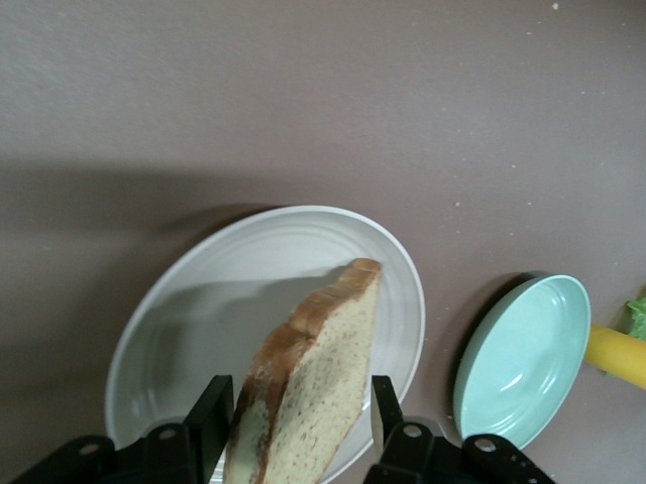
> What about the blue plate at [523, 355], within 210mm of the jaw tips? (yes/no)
No
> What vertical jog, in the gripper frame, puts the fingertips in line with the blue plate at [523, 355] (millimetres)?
The gripper should go 76mm down.
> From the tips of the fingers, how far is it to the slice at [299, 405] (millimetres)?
Around 5mm to the slice at [299, 405].
